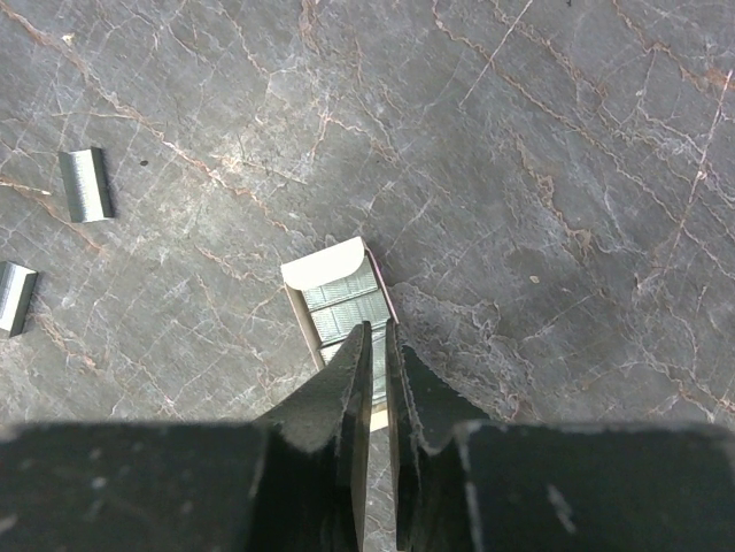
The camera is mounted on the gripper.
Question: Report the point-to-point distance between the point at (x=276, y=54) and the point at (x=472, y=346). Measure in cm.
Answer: approx 12.7 cm

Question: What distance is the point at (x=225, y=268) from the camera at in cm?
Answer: That's 18.7 cm.

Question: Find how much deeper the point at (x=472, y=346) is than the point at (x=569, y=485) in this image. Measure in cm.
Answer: My estimate is 15.3 cm.

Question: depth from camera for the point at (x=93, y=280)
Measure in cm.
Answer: I'd say 19.1 cm.

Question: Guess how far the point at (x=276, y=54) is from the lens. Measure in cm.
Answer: Roughly 17.7 cm from the viewpoint.

